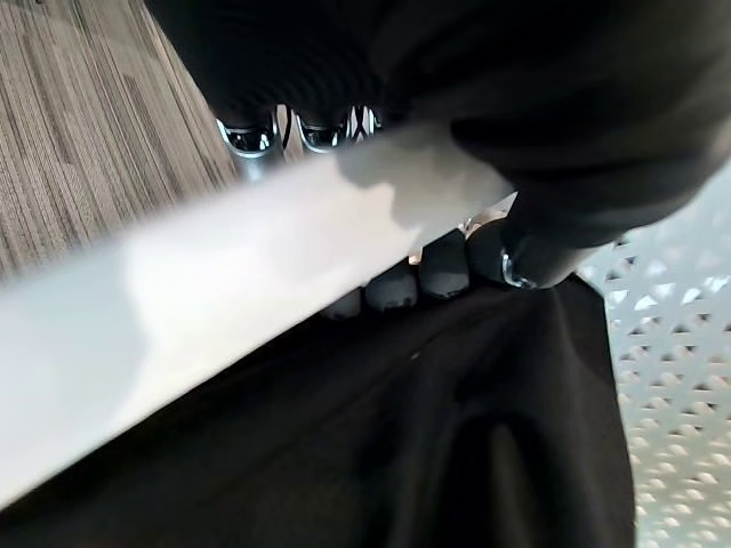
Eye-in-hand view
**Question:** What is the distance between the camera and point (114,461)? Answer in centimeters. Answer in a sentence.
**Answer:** Point (114,461) has a depth from the camera of 8.4 cm.

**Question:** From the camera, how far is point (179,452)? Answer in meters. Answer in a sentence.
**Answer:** Looking through the camera, point (179,452) is about 0.089 m away.

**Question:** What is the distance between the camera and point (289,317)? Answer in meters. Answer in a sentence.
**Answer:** Seen from the camera, point (289,317) lies at a depth of 0.083 m.

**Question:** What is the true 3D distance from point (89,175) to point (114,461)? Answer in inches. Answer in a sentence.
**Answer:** Point (89,175) and point (114,461) are 33.9 in apart.

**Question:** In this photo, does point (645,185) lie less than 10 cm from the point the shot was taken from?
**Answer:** Yep.

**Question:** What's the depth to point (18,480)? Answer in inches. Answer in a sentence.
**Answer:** Point (18,480) sits 2.5 in from the camera.

